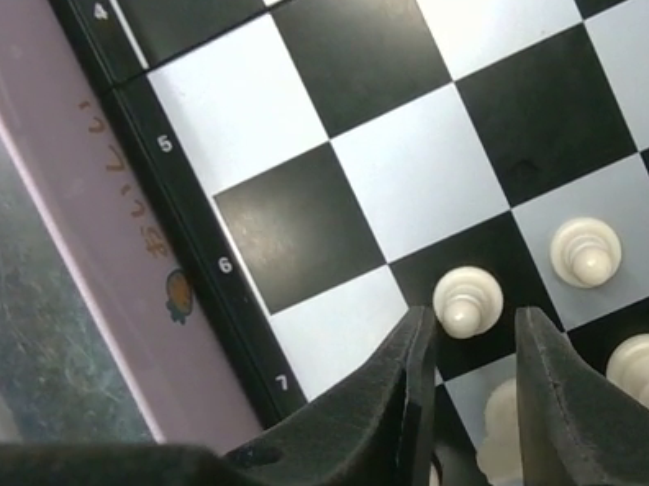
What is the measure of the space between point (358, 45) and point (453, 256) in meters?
0.052

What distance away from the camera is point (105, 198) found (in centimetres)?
16.8

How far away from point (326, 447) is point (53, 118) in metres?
0.113

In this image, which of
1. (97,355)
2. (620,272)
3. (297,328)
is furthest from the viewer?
(97,355)

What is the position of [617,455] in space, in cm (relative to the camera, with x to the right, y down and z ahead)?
(3.0, 2.2, 6.8)

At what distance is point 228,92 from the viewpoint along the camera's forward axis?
0.172m

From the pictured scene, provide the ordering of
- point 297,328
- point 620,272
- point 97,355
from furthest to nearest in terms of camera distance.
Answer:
point 97,355 > point 297,328 > point 620,272

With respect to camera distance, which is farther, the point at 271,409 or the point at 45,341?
the point at 45,341

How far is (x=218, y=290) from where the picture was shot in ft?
0.592

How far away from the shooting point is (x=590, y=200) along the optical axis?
15.3cm

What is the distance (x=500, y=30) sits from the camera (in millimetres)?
153

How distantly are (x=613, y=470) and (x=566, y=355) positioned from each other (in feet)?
0.146

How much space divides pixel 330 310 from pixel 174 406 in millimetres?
40

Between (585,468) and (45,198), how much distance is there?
0.389 feet

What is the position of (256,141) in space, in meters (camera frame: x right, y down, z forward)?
(-0.015, -0.023, 0.172)

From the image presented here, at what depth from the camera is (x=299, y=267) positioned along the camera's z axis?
6.84 inches

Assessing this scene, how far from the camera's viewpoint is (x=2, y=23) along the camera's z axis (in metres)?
0.163

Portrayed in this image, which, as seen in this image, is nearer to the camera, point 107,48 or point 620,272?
point 620,272

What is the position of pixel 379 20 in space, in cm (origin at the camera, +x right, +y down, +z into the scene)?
(1.3, -5.0, 16.0)

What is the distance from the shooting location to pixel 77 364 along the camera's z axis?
0.208 m

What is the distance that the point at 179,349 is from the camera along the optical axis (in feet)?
0.550

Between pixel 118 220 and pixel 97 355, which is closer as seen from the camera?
pixel 118 220

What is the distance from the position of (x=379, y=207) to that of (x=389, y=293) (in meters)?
0.021
